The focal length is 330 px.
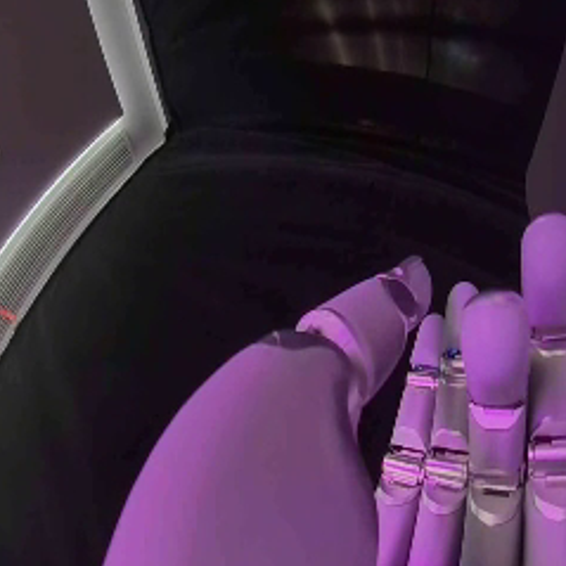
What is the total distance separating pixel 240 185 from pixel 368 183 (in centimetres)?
40.0

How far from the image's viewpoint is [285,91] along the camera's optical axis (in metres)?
1.156

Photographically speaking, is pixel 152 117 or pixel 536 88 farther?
pixel 152 117

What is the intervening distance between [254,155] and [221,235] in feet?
1.106

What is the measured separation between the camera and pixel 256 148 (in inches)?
46.28

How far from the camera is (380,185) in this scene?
91.1 cm

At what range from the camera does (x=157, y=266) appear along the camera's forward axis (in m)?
0.941

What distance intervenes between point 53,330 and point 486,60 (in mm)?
1454

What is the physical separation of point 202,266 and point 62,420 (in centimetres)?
50.2

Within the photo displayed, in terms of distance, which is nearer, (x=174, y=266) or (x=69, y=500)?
(x=69, y=500)

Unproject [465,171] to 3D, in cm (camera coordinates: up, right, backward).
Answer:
(30.4, 53.6, -88.8)

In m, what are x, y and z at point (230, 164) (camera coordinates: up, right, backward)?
(0.339, -0.188, -1.152)

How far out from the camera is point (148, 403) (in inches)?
27.22

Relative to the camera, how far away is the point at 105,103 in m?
1.199

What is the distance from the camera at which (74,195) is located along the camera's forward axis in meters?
1.165

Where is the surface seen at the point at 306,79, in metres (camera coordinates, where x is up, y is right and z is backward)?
(0.578, 0.062, -1.092)

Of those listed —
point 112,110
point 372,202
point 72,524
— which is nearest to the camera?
point 72,524

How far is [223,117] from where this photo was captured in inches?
52.51

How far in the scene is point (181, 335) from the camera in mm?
774

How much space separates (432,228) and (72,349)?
1036 millimetres

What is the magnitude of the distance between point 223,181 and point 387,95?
22.54 inches

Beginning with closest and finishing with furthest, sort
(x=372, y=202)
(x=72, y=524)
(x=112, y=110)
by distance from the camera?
1. (x=72, y=524)
2. (x=372, y=202)
3. (x=112, y=110)

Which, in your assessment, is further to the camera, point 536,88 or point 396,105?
point 396,105
